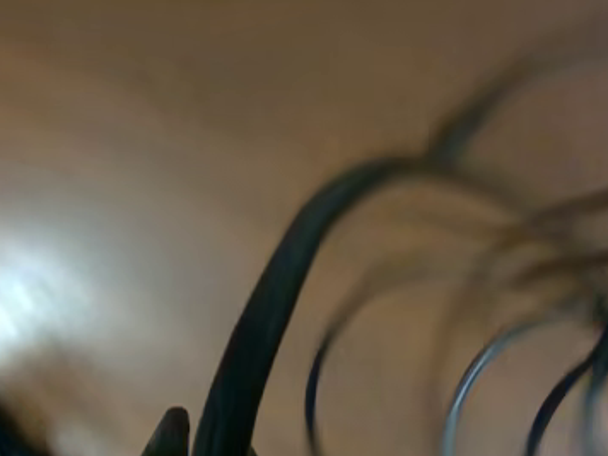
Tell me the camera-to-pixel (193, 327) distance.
Approximately 39.8 cm.

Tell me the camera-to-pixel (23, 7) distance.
Approximately 45.9 cm.

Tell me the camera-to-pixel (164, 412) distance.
Approximately 40.4 cm.

